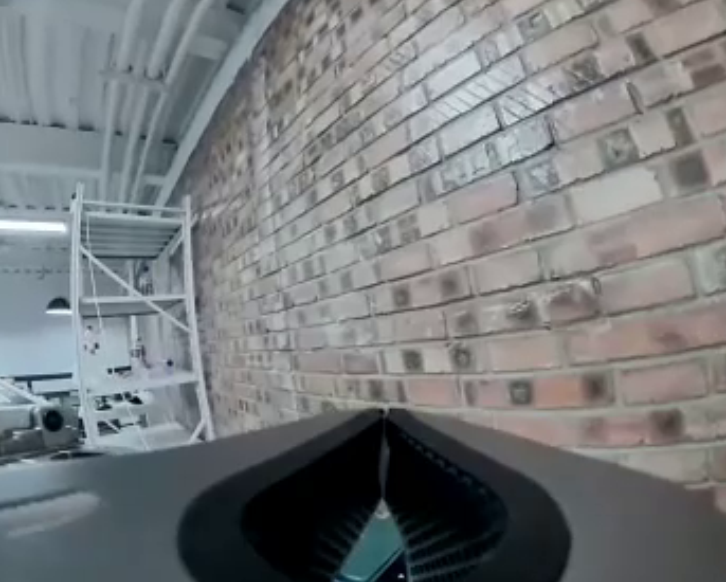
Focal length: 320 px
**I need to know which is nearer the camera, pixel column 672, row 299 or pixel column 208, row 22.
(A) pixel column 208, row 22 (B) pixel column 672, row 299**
B

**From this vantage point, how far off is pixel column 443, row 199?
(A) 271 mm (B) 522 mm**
B

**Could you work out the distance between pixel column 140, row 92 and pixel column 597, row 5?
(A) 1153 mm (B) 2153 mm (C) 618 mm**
B

